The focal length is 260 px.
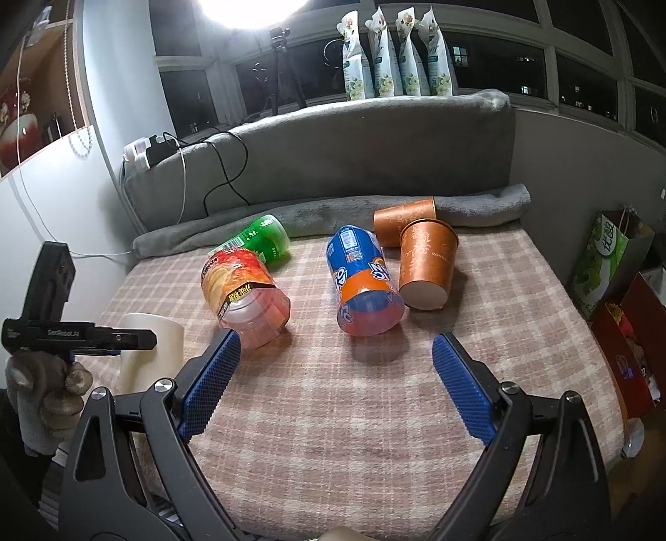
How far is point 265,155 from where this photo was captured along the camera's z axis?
1.302 feet

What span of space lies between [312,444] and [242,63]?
4.477 ft

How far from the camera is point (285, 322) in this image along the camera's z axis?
0.275 metres

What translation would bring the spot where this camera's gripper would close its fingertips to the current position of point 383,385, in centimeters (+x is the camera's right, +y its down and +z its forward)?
(4.2, 7.1, 7.5)

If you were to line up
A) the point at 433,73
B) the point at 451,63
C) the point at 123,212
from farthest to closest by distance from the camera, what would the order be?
the point at 123,212 > the point at 433,73 > the point at 451,63

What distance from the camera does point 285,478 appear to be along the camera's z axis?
0.485ft

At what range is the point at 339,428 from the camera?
7.08 inches

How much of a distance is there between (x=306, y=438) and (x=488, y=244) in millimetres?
334

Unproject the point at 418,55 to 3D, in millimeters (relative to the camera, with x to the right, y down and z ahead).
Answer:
(176, -435, 384)

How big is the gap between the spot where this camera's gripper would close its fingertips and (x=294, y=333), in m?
0.157

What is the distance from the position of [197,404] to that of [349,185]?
0.395 m

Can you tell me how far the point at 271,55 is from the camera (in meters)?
0.359

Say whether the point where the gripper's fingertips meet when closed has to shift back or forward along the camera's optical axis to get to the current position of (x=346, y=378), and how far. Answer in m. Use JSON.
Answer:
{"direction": "forward", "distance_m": 0.089}

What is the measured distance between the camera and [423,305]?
254mm

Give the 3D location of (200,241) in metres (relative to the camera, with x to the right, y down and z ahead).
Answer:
(-0.268, -0.043, 0.466)

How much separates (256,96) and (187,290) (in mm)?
1055

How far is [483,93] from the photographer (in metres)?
0.304

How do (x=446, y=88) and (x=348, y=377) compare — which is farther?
(x=446, y=88)

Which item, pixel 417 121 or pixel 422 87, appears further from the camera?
pixel 422 87

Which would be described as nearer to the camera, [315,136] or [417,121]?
[417,121]

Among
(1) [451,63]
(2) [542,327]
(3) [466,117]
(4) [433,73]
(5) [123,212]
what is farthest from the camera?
(5) [123,212]

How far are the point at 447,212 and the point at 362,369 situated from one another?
0.837 ft

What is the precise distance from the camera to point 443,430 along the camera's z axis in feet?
0.516

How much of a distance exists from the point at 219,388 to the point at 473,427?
0.096 meters

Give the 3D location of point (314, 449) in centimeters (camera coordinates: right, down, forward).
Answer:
(-1.6, 15.0, 16.7)

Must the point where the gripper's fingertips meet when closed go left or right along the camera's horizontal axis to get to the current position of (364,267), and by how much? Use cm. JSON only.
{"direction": "right", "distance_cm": 2.8}

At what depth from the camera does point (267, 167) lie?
1.347ft
